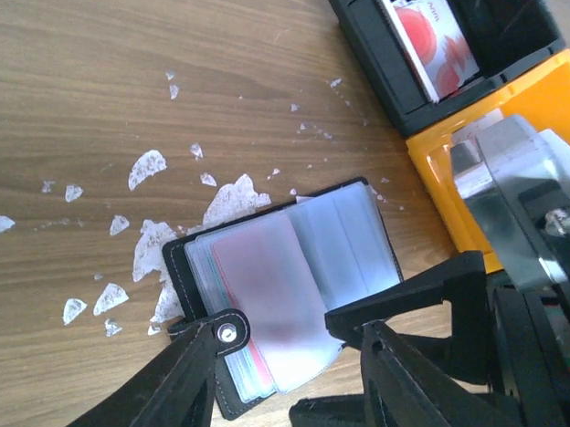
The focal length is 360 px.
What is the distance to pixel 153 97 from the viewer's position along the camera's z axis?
212 mm

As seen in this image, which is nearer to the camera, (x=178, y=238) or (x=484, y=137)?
(x=484, y=137)

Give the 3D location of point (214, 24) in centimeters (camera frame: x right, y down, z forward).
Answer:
(-4.8, -12.8, 24.1)

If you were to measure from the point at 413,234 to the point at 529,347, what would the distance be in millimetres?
185

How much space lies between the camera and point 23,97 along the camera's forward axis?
7.13 inches

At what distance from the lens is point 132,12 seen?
0.216 m

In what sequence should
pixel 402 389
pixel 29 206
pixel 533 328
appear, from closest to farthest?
pixel 402 389
pixel 533 328
pixel 29 206

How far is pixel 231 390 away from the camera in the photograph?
0.636 ft

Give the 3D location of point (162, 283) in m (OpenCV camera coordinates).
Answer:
(-0.067, 0.038, 0.195)

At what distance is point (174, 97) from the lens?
219 mm

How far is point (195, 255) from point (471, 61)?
331mm

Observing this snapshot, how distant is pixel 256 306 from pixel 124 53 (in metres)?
0.166

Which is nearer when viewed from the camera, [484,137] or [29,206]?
[484,137]

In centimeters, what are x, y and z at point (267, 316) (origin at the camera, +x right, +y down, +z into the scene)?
(-1.0, 6.0, 20.7)

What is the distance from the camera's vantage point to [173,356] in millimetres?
74

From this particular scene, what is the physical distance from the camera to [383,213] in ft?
0.919

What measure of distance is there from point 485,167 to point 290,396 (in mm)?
183

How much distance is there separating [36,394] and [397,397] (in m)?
0.169

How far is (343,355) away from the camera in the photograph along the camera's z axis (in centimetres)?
23.9

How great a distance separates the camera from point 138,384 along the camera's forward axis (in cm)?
6.3

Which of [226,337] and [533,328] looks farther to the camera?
[226,337]

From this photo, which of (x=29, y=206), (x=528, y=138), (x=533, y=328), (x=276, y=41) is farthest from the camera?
(x=276, y=41)
